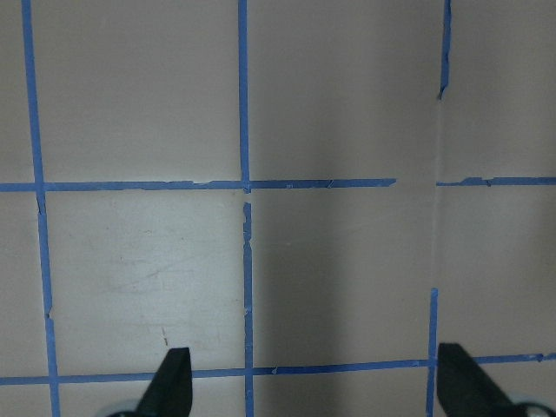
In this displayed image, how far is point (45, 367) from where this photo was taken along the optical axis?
49.6 centimetres

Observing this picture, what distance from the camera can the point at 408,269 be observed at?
517 mm

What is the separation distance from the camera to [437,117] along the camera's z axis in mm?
497

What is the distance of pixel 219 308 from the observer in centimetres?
50.4

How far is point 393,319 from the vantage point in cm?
52.4

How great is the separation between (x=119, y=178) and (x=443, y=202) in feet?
1.313

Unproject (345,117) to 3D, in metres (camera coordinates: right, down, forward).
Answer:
(0.077, -0.109, 0.488)

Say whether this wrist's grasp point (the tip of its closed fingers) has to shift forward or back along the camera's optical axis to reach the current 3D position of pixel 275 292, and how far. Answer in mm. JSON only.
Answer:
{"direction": "forward", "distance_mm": 347}

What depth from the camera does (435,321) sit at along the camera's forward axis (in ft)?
1.734

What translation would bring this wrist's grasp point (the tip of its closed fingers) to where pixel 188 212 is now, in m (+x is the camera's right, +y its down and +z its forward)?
(-0.124, -0.053, 0.326)

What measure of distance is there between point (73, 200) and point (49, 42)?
0.592 ft

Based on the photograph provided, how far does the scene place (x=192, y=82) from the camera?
46.9cm

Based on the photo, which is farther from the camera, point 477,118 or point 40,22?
point 477,118

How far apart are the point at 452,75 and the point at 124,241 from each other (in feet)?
1.468

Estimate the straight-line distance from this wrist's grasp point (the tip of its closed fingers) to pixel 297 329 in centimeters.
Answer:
36.8

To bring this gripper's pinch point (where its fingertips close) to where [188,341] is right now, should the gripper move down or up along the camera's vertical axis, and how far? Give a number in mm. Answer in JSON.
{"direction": "down", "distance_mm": 110}

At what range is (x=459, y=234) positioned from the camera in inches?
20.35

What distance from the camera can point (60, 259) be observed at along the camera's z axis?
1.581 ft

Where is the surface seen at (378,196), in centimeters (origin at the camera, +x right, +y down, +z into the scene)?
(12.1, -1.4, 50.2)

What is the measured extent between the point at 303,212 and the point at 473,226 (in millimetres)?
221

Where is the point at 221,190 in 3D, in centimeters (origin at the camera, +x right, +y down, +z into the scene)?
(-7.3, -2.1, 48.7)

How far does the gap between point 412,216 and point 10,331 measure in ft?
1.691

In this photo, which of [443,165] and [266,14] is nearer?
[266,14]

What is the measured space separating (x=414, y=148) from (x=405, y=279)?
0.550 ft

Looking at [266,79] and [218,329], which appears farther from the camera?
[218,329]
